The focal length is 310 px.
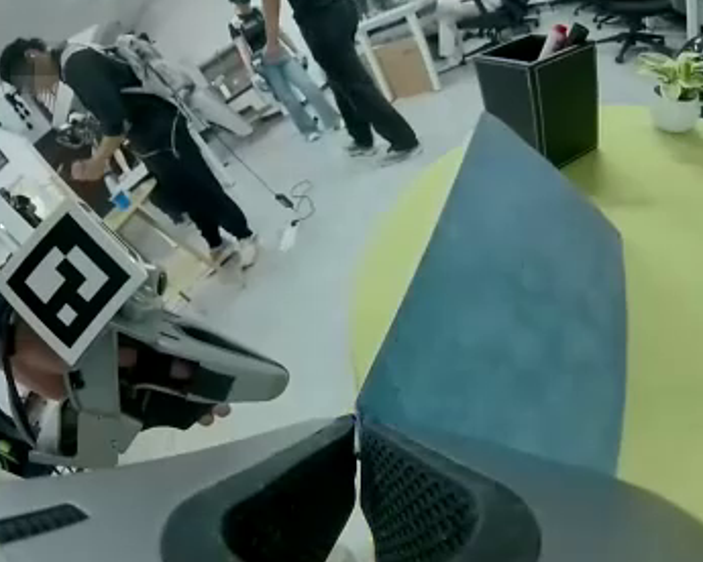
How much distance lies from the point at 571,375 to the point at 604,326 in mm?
44

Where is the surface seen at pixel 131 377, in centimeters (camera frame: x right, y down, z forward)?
(-13.9, 6.2, 16.9)

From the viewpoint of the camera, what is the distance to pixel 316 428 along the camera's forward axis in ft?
0.33

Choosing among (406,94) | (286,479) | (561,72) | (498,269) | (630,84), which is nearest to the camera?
(286,479)

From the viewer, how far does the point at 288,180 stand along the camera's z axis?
2.44m

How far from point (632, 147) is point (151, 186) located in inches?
64.69

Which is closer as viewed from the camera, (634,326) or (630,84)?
(634,326)

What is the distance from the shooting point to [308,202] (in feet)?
6.67

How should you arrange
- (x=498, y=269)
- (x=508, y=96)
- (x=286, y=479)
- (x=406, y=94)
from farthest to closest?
(x=406, y=94)
(x=508, y=96)
(x=498, y=269)
(x=286, y=479)

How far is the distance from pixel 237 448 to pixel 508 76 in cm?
33.1

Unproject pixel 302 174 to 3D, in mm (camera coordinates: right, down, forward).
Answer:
(-400, -863, 2398)

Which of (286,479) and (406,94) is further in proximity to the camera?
(406,94)

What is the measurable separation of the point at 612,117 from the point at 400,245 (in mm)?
323

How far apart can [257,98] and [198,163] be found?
327.4 centimetres

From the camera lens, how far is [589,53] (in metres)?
0.20

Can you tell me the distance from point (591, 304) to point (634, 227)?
0.400 feet

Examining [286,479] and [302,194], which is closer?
[286,479]

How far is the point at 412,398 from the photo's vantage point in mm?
115

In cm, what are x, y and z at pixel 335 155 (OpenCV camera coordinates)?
(-13.6, -100.2, 235.3)

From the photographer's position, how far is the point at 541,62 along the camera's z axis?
19.9cm

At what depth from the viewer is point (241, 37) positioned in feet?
7.11

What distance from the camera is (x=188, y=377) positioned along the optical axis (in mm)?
177

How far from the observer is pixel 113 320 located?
0.471 ft
